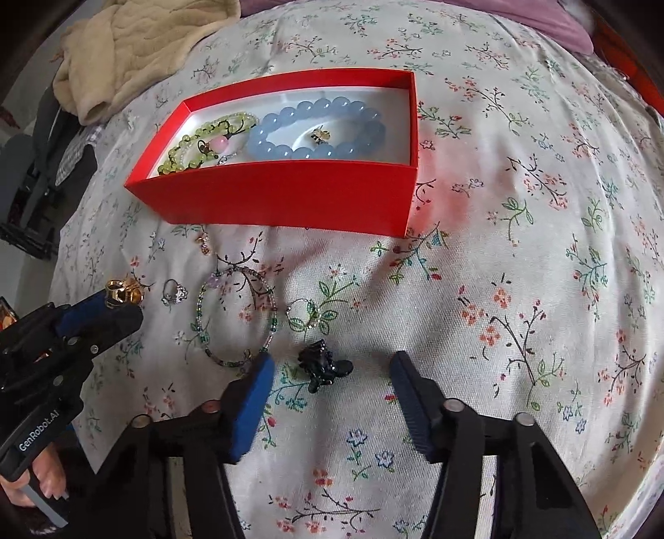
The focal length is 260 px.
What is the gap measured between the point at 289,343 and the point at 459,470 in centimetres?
10.3

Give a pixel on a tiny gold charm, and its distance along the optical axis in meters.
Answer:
(203, 243), 0.163 meters

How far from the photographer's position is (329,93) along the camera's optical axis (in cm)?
12.9

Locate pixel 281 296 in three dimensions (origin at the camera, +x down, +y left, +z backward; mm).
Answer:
(3, 29, -140)

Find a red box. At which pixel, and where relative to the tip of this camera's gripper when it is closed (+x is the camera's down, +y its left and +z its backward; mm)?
[290, 199], offset (-83, 23, 7)

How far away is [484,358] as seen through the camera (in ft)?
0.360

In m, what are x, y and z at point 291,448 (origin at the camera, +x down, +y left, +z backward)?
(0.084, 0.022, -0.118)

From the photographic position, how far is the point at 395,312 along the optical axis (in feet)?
0.413

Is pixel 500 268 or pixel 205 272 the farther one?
pixel 205 272

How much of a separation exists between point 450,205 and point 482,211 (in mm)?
20

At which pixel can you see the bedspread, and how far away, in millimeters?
[518,248], 117 millimeters

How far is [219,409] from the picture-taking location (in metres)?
0.075

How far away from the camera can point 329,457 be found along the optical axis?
4.41 inches

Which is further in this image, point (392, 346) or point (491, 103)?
point (491, 103)

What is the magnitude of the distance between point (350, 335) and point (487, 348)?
2.84 inches

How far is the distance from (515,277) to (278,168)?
131 mm

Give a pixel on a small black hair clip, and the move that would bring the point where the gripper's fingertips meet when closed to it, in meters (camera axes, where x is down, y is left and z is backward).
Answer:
(324,365), offset (-0.001, 0.005, 0.010)

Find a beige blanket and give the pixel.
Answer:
(137, 49)

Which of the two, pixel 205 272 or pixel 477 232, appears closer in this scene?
pixel 477 232

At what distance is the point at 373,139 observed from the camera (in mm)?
114

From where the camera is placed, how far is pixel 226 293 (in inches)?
5.89

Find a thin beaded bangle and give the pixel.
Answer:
(236, 314)

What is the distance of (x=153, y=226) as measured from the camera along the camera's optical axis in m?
0.174
